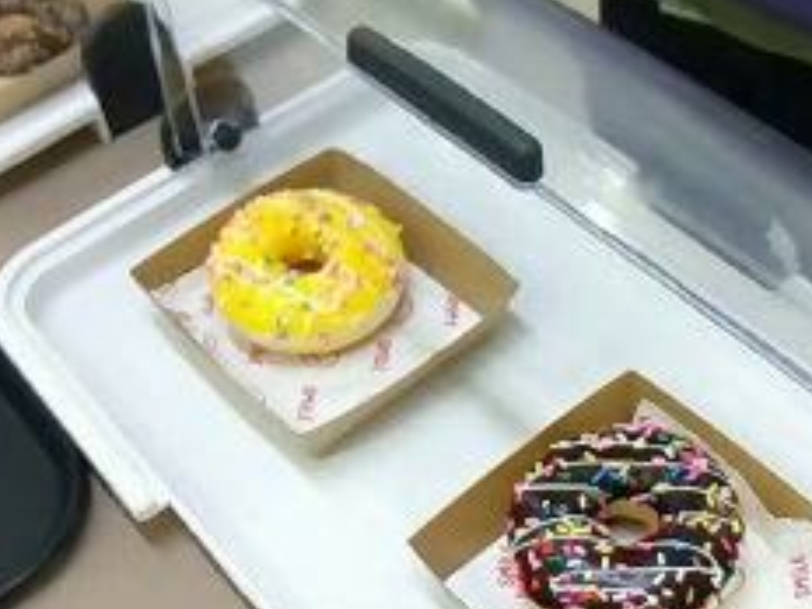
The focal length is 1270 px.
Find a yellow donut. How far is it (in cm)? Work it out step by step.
Position in the image: (309, 264)
Edge pixels: (208, 273), (404, 273)
Apparent span = 404 - 208 = 196 px
Actual span ≈ 9.3 cm
Distance = focal length × actual span / apparent span = 1270 × 9.3 / 196 = 60.3 cm
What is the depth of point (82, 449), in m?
0.55
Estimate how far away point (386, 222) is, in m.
0.61
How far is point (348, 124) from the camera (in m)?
0.71
